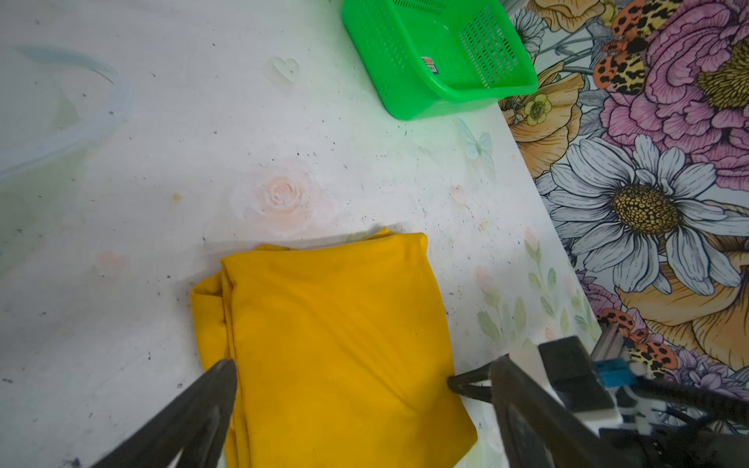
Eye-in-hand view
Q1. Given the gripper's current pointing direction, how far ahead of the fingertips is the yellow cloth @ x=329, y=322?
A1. 11.2 cm forward.

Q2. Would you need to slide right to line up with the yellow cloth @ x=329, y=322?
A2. No

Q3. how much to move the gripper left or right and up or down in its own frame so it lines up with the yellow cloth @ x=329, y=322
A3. 3.0 cm left; 9.0 cm down.

